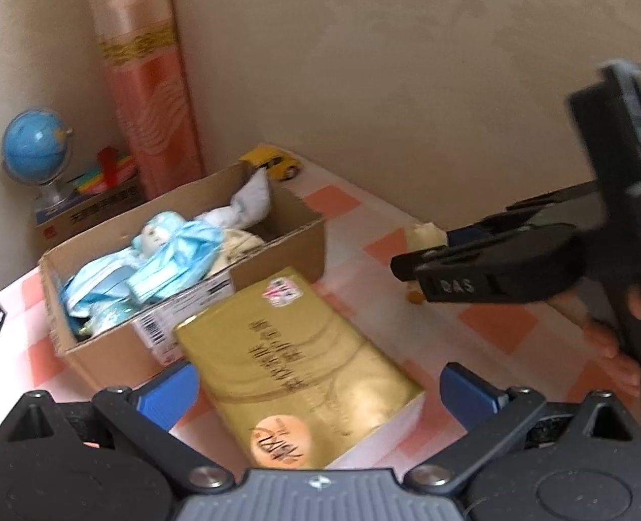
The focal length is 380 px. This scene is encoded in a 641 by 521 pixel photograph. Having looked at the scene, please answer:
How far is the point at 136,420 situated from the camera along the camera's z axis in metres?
0.075

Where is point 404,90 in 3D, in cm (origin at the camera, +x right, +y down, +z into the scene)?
(8.1, -16.7, 33.7)

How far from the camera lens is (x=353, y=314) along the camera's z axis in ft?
0.998

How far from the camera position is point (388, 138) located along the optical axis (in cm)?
38.7

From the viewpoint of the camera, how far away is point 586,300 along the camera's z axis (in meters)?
0.152

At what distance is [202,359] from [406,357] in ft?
0.485

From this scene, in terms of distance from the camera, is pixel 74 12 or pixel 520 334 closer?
pixel 520 334

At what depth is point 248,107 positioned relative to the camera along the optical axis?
59.2 centimetres

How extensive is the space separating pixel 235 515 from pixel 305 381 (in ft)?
0.485

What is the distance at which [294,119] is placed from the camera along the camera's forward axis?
506 mm

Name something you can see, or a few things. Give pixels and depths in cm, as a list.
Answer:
- cloth (423, 235): 25.0 cm
- gold pack (298, 367): 20.2 cm

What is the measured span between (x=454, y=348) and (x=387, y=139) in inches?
9.04

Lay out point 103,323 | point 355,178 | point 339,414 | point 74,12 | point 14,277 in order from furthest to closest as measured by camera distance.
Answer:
point 14,277 → point 74,12 → point 355,178 → point 103,323 → point 339,414

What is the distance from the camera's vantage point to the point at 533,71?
226mm

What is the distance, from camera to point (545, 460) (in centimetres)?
5.5

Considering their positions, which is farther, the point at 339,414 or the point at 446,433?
the point at 446,433

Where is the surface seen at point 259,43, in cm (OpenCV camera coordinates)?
(-8.8, -31.8, 48.4)

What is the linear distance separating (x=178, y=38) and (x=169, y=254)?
666 millimetres
